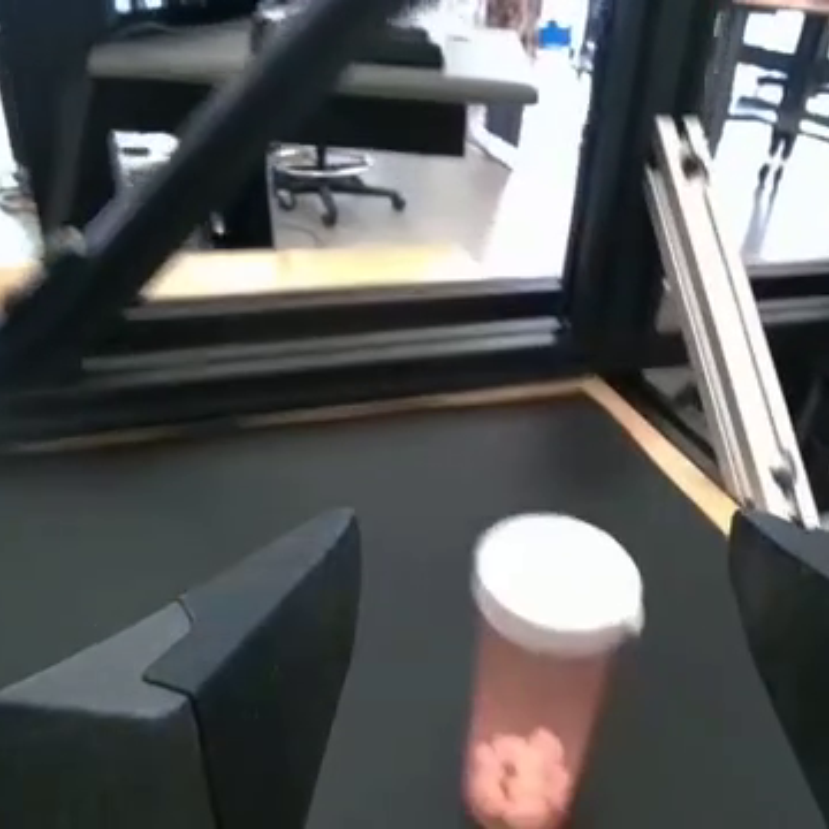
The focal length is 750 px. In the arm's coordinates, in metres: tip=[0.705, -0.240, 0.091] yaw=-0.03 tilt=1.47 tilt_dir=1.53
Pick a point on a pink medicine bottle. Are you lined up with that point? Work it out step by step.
Pink medicine bottle: at (549, 675)
Going straight down, the gripper lands at: (529, 629)
Offset right in the picture ≈ 0.004 m
Offset up in the picture ≈ -0.001 m
Picture right, in the arm's axes = (cos(yaw), sin(yaw)) = (cos(-0.03), sin(-0.03)) = (1.000, -0.030)
Picture up, in the arm's axes = (-sin(yaw), cos(yaw)) = (0.030, 1.000)
Move = offset right × picture right + offset up × picture up = 0.004 × (1.000, -0.030) + (-0.001) × (0.030, 1.000) = (0.004, -0.001) m
New position = tip + move = (0.705, -0.240) + (0.004, -0.001) = (0.709, -0.241) m
Length of the move = √(0.004² + (-0.001)²) = 0.004 m
Lined up (within 0.02 m)? 0.004 < 0.02, so yes
